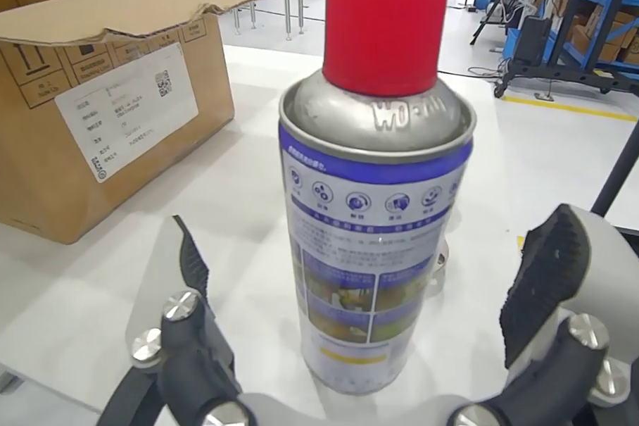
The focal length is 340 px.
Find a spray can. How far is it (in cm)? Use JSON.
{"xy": [376, 138], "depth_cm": 9.2}
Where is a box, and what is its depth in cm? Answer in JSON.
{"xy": [66, 99], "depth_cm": 22.7}
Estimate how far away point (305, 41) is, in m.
3.079
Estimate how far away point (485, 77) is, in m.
2.702
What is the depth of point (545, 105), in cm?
224.4
